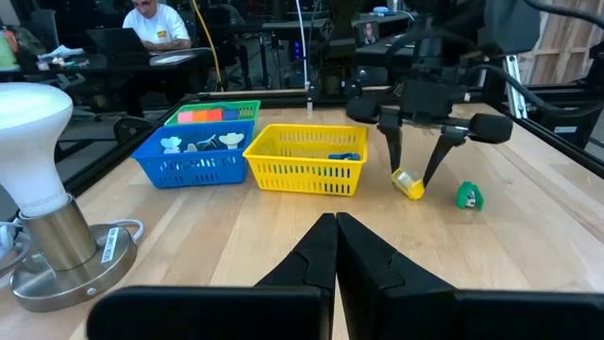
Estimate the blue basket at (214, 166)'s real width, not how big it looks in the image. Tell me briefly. Looks like 139 millimeters.
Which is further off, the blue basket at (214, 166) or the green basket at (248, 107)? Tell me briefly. It would be the green basket.
